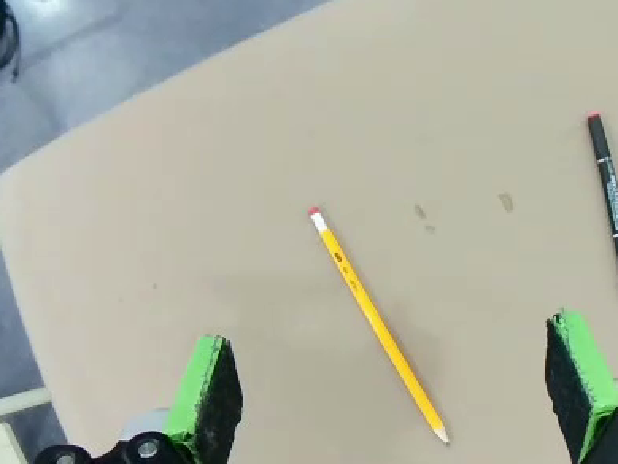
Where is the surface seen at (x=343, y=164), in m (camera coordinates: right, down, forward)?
(0.024, -0.046, 0.391)

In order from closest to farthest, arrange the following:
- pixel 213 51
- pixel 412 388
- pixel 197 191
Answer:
1. pixel 412 388
2. pixel 197 191
3. pixel 213 51

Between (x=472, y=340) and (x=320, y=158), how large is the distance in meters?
0.161

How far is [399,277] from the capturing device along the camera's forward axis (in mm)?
377

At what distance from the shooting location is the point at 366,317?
37.7cm

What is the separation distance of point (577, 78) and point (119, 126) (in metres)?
0.344

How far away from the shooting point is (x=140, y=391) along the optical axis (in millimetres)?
405

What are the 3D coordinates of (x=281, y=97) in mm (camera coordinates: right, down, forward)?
(-20, -95, 404)

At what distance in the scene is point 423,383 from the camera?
368 mm

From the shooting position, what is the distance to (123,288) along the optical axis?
1.361ft

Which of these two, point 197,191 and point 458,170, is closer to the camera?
point 458,170

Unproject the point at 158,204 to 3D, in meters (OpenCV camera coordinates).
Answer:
(-0.111, -0.019, 0.415)

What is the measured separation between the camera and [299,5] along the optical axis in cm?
137.0

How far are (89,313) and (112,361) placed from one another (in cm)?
4.0

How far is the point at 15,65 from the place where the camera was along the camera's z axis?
1.539 meters

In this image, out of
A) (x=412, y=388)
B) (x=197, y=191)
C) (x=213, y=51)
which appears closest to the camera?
(x=412, y=388)

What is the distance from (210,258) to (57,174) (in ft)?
0.496

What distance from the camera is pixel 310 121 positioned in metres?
0.398

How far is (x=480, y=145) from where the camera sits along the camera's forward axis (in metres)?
0.374

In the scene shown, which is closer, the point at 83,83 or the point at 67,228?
the point at 67,228

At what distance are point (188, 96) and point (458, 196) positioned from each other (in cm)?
21.1

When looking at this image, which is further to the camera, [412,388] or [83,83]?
[83,83]

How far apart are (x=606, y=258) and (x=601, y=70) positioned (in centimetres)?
13.4
